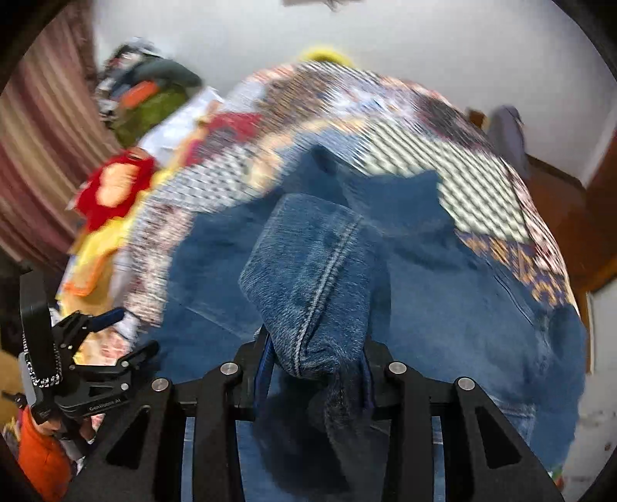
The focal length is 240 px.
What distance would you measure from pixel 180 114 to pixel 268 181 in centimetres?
79.0

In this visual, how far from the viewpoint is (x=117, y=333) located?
30.1 cm

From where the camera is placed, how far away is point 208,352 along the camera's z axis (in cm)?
21.2

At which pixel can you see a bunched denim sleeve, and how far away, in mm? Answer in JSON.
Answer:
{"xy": [312, 263], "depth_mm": 103}

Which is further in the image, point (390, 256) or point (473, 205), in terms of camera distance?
point (473, 205)

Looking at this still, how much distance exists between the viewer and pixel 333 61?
3.215 ft

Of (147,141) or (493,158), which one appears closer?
(493,158)

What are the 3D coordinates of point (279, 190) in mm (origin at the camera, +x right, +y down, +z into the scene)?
(-36, -78, 253)

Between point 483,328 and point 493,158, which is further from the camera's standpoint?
point 493,158

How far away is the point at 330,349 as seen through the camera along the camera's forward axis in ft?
0.290

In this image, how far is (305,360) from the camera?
0.089m

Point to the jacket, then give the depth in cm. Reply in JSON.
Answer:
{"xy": [463, 317], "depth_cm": 19.9}

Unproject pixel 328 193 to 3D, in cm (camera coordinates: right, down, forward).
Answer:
(1.8, -7.2, 24.9)

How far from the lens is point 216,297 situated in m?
0.246

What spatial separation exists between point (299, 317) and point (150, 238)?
403 millimetres

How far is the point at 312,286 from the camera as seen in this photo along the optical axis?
3.83 inches

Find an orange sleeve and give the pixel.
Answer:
(35, 456)

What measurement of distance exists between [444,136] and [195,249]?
456 millimetres

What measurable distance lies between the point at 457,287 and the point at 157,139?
0.940m

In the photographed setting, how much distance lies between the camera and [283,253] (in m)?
0.109
